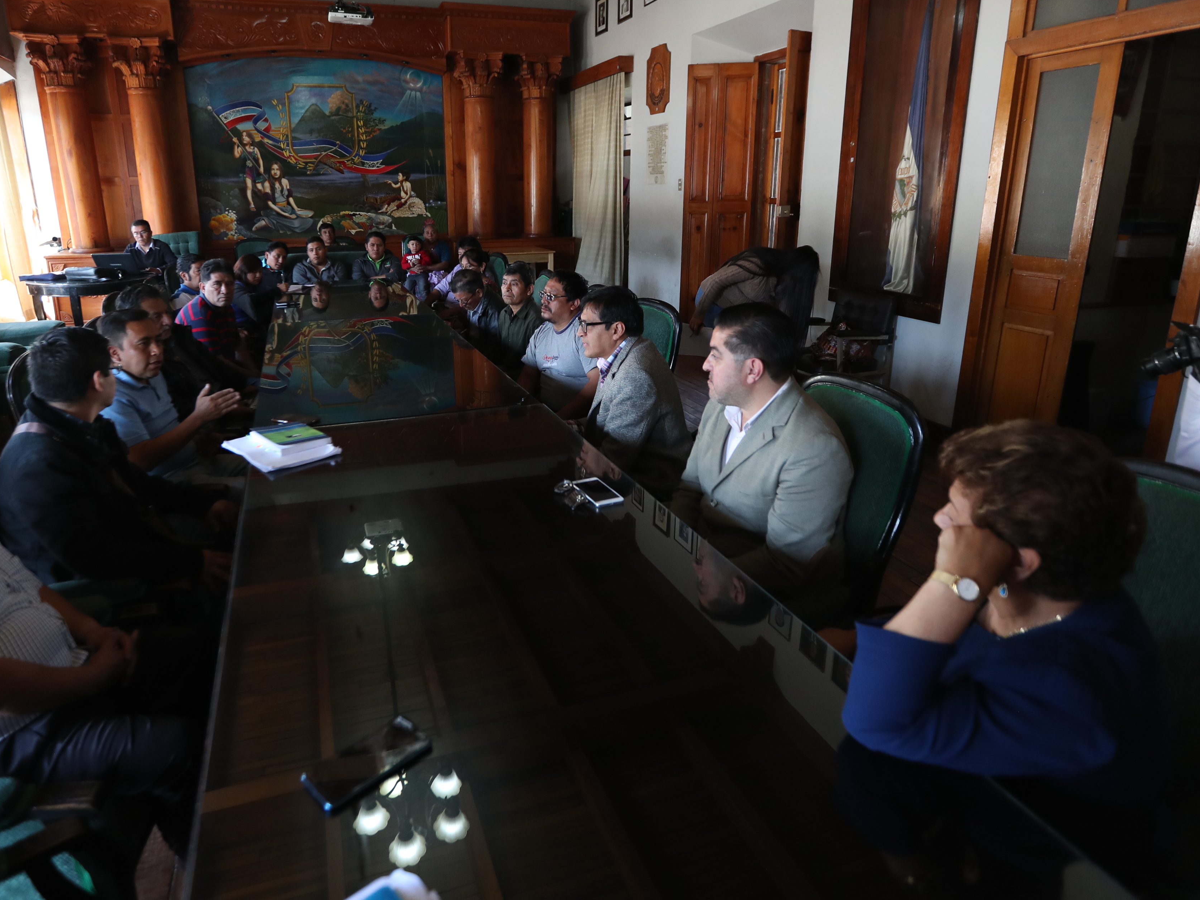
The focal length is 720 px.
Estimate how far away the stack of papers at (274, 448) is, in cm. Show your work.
Endpoints: (222, 445), (340, 450)
Physical span ≈ 32.0 cm
Span in pixels = sqrt((340 - 222)^2 + (450 - 445)^2) = 118 px
Depth = focal length * physical span / span in pixels = 720 * 32.0 / 118 = 195.3 cm
